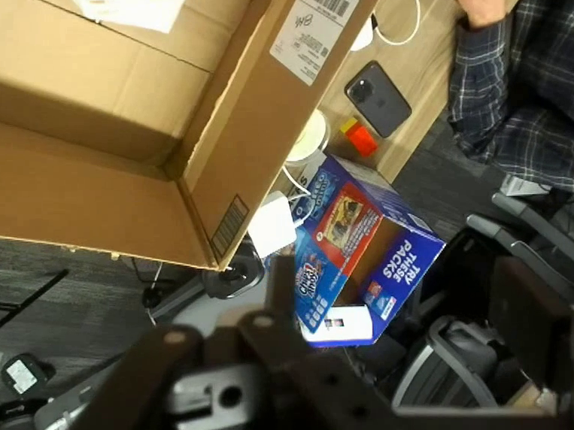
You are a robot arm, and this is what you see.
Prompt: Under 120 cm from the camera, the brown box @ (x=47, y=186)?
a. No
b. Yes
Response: b

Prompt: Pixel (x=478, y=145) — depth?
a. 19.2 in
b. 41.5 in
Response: b

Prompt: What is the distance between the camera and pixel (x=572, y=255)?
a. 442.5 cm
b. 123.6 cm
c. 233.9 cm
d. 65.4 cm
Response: c

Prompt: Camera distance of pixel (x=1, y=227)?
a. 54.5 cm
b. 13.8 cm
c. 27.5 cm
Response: a

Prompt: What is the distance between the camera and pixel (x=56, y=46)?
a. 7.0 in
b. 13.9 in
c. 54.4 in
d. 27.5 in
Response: d

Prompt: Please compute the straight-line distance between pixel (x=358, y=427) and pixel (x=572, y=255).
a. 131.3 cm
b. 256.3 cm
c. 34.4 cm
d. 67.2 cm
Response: b

